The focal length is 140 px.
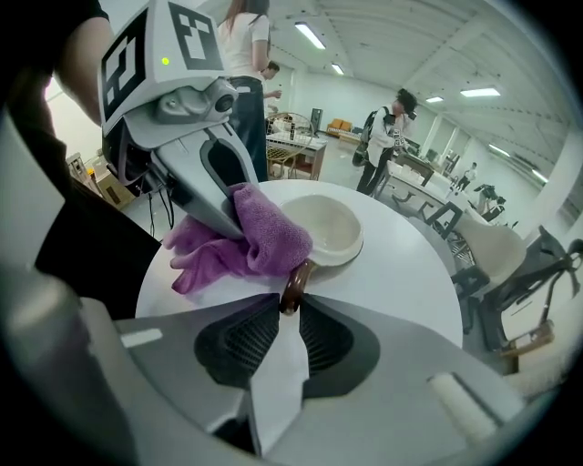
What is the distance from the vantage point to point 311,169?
5.139 feet

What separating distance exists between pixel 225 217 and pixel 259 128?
875mm

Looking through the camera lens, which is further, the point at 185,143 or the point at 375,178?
the point at 375,178

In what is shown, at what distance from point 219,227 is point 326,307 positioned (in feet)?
0.33

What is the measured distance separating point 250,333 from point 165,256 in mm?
198

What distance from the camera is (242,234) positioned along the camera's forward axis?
10.9 centimetres

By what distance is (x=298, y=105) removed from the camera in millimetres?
4184

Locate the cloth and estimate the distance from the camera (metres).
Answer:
[260,238], 0.098 metres

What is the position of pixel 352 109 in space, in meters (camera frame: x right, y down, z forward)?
(2.108, -4.066, 3.720)

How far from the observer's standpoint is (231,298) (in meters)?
0.14

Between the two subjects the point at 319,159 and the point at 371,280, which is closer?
the point at 371,280

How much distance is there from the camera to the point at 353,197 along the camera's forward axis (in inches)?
12.36

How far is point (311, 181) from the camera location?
0.35 metres

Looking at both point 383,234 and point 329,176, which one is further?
point 329,176

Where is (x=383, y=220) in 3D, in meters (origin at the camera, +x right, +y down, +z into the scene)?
(0.198, -0.011, 0.267)

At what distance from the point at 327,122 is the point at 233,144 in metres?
5.87

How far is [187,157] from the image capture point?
77 mm

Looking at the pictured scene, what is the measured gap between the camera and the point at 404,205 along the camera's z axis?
1.37 meters

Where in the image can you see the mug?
(329,228)
